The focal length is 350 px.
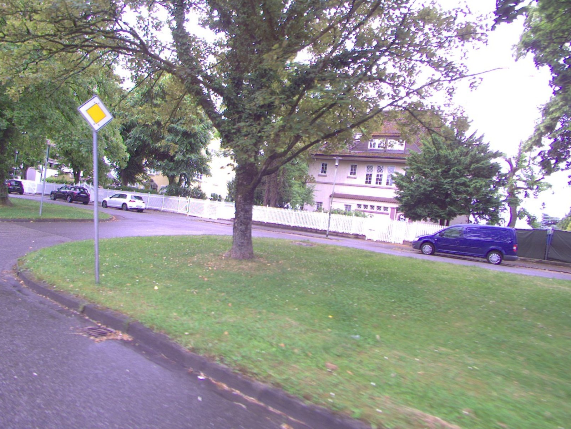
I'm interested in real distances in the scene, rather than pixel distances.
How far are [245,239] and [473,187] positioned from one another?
1698cm

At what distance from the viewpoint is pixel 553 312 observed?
22.2 ft

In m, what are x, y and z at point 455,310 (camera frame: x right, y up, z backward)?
(3.17, -1.72, -6.58)

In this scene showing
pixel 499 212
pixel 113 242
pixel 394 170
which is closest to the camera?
pixel 113 242

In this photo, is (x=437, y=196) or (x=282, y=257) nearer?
(x=282, y=257)

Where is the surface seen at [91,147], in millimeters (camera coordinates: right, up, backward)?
(-8587, 2842, -15491)

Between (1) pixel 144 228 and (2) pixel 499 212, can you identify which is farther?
(2) pixel 499 212

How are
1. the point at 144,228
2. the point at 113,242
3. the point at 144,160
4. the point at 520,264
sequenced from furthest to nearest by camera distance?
the point at 144,160
the point at 520,264
the point at 144,228
the point at 113,242

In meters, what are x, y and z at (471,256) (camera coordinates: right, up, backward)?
(9.14, -1.98, -17.37)

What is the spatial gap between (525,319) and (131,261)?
310 inches

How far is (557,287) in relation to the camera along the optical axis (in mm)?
9516

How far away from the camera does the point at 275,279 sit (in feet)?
24.6

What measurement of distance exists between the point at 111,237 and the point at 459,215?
21485 mm

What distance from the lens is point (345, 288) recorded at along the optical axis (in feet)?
24.0

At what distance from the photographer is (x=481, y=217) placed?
22.4 metres

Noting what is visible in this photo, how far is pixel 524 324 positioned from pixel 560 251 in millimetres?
18085

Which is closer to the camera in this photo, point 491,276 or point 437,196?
point 491,276

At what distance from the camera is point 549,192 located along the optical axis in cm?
3524

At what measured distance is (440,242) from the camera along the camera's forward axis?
59.1 feet

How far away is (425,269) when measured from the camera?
10.5 metres

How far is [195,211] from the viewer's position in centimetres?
3274

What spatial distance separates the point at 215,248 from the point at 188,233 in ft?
15.1

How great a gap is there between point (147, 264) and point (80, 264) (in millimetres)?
1284
